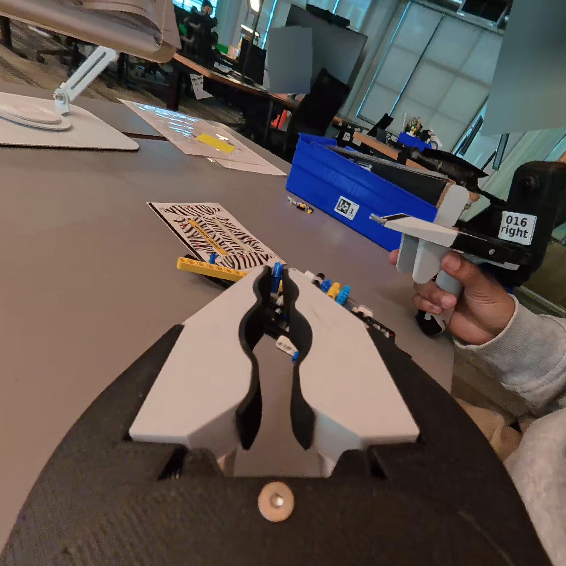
Query: Estimate how far the point at (510, 355) lies from the point at (259, 206) in the physical scene.
Result: 0.388 m
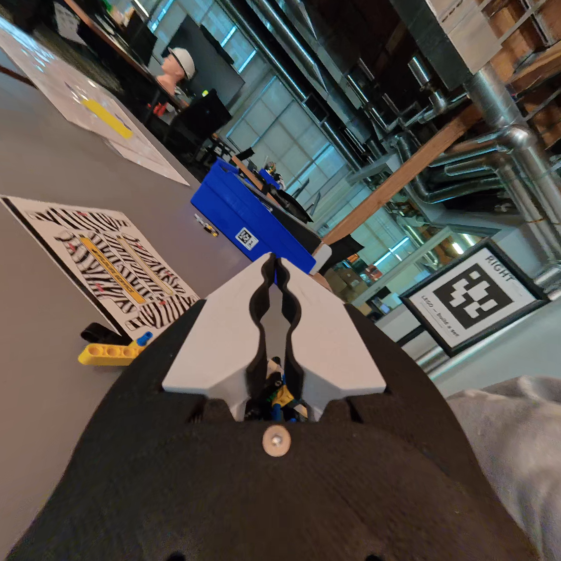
Query: Estimate how far the point at (133, 149) lies from the point at (199, 191) in the physical scene.
Result: 0.132 m
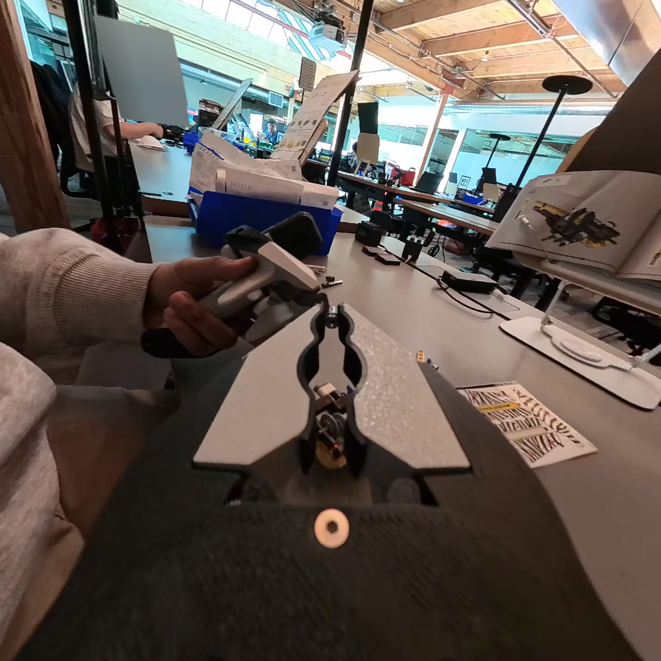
Query: Estimate how far the point at (339, 383) lies from the point at (216, 346) in the physical scene.
Result: 0.127 m
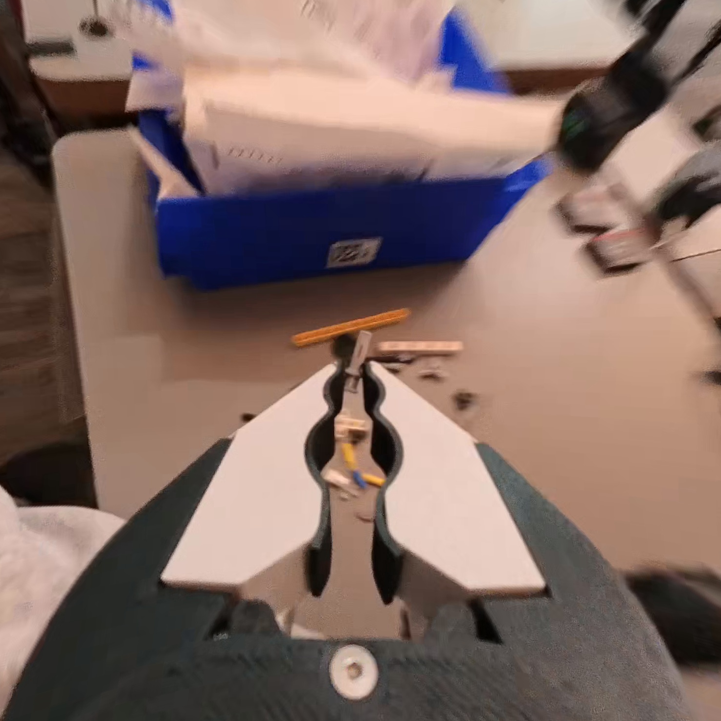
Query: Estimate how far the point at (111, 381) lies from the point at (294, 210) in the physical scene.
Result: 0.183 m
